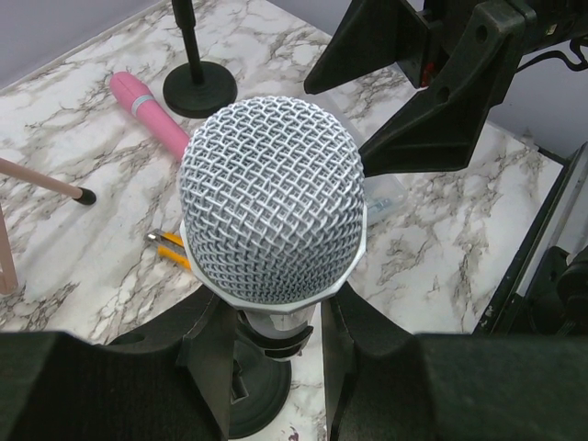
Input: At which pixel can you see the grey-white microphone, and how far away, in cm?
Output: (273, 197), 8.2 cm
